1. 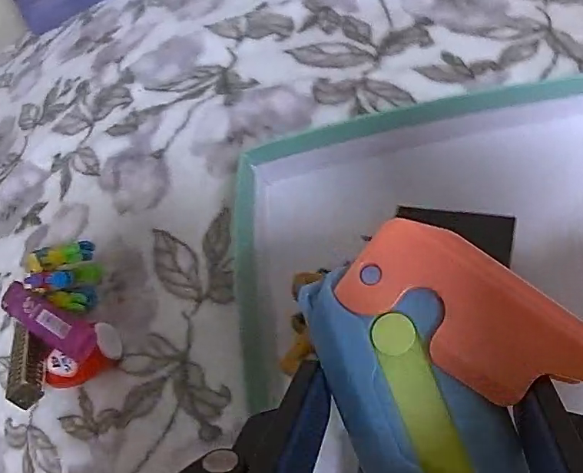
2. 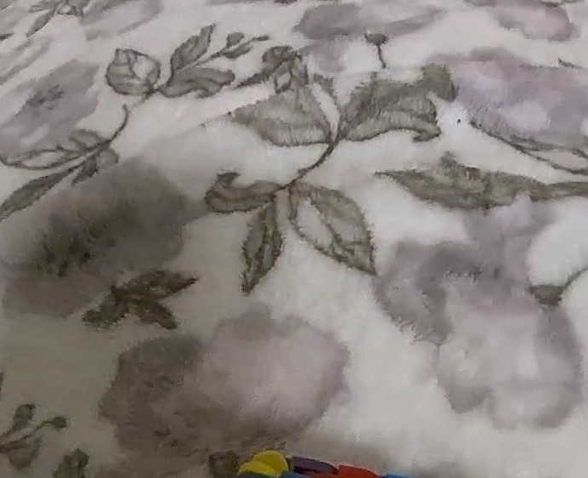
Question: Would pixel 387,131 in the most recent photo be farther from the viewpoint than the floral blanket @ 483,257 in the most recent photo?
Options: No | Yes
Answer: Yes

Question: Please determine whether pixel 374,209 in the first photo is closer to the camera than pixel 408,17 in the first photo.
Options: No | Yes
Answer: Yes

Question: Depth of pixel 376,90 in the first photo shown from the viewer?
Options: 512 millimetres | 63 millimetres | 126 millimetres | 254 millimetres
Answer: 254 millimetres

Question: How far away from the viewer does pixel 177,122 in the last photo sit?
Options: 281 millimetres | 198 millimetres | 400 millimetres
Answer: 198 millimetres

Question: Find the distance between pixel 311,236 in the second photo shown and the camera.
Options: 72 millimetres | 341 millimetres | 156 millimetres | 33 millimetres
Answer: 156 millimetres

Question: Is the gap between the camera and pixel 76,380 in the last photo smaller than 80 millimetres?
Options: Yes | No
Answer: No

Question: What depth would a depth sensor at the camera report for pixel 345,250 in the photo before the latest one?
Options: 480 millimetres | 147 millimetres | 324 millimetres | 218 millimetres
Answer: 218 millimetres

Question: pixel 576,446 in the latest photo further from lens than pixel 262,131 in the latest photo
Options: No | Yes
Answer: No

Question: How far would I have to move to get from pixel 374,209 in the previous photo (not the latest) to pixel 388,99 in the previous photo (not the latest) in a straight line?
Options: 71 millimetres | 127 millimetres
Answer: 71 millimetres

